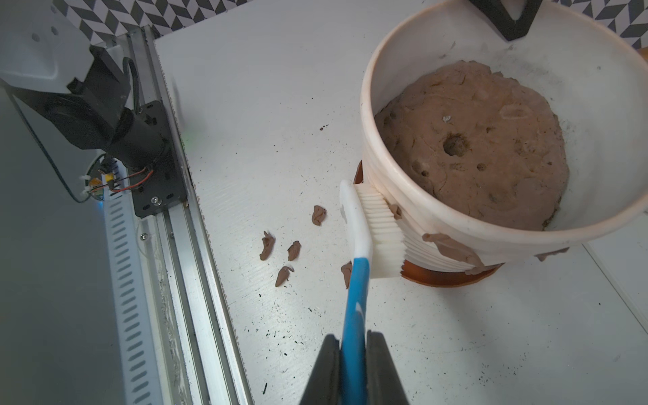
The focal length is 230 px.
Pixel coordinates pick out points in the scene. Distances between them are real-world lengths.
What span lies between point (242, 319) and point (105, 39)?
0.572 metres

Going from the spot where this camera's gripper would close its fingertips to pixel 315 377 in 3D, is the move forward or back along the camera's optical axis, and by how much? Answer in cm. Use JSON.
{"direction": "back", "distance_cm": 2.9}

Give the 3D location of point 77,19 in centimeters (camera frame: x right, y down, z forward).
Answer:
(-46.2, -31.7, 41.0)

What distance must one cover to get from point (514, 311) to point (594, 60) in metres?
0.233

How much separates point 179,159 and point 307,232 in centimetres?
23.4

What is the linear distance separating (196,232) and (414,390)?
32.1 centimetres

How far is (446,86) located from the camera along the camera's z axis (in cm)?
20.8

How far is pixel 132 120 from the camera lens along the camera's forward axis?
29.4 cm

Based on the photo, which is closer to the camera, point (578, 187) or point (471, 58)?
point (578, 187)

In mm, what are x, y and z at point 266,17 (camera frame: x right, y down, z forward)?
(-132, -348, 443)

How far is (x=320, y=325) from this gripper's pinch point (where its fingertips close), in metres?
0.189

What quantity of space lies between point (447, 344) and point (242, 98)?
441mm

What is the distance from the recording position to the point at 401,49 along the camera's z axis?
191 millimetres

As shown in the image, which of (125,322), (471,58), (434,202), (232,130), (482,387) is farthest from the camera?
(232,130)

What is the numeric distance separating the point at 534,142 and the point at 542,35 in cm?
8.3

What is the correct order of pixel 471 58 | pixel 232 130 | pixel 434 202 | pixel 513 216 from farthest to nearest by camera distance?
pixel 232 130 > pixel 471 58 > pixel 513 216 > pixel 434 202

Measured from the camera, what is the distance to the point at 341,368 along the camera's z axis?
72 millimetres

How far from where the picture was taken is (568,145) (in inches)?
7.59

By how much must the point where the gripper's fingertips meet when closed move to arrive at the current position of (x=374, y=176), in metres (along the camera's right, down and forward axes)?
(0.023, -0.071, 0.058)

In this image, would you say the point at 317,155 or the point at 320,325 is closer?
the point at 320,325

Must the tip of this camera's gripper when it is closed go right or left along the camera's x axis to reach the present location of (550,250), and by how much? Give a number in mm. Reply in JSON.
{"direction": "right", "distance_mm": 117}

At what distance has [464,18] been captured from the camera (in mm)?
193

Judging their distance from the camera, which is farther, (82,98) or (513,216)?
(82,98)

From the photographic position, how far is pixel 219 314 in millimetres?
277

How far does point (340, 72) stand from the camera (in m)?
0.386

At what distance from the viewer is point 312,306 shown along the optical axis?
0.895ft

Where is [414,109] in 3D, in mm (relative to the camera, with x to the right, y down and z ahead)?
(72, -83, 203)
